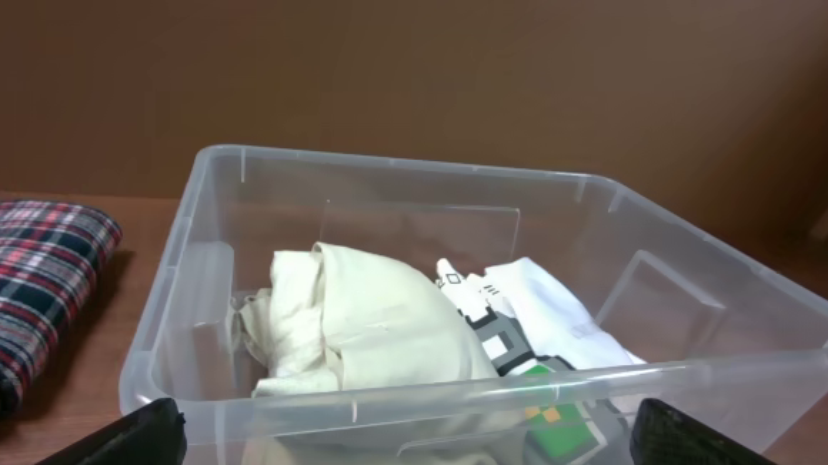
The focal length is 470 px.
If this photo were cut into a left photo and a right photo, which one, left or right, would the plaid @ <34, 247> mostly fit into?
left
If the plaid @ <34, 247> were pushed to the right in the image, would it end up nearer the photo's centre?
yes
